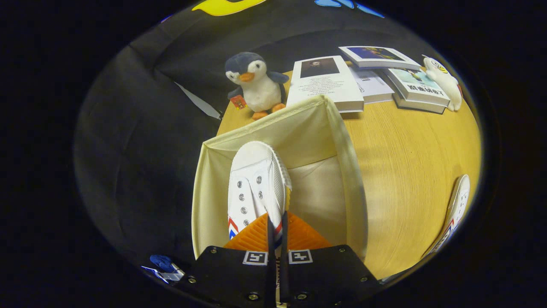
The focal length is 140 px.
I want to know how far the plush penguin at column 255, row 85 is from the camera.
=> 31.4 cm
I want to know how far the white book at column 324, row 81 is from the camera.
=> 27.9 cm
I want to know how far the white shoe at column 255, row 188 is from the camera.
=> 13.8 cm
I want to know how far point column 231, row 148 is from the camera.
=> 20.9 cm
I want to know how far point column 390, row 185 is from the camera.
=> 19.8 cm
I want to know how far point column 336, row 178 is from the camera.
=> 25.6 cm
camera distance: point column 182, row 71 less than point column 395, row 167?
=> no
